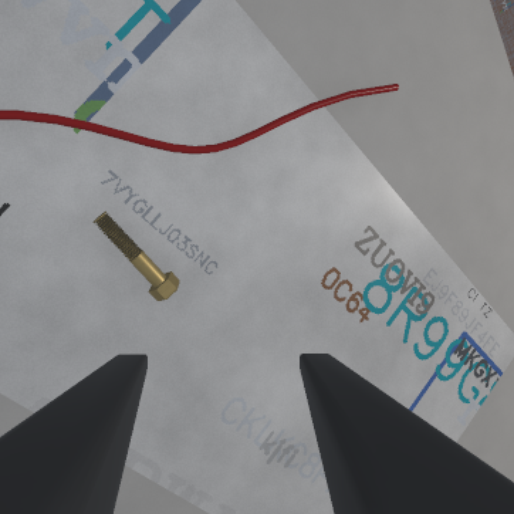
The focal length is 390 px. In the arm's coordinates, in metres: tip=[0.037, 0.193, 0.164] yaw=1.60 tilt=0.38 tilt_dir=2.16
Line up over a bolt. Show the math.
Bolt: at (139, 260)
Spot straight below the gripper: (151, 270)
Offset right in the image: about -0.005 m
Offset up in the image: about 0.005 m
Image right, in the arm's axes = (cos(yaw), sin(yaw)) = (cos(1.60), sin(1.60)) = (-0.029, 1.000)
Image up, in the arm's axes = (-sin(yaw), cos(yaw)) = (-1.000, -0.029)
Move = offset right * image right + offset up * image up = -0.005 * (-0.029, 1.000) + 0.005 * (-1.000, -0.029) = (-0.005, -0.005) m
Target = tip + move = (0.037, 0.193) + (-0.005, -0.005) = (0.032, 0.188) m
Distance to move = sqrt((-0.005)^2 + (-0.005)^2) = 0.007 m
Lined up already (within 0.02 m)? 0.007 < 0.02, so yes
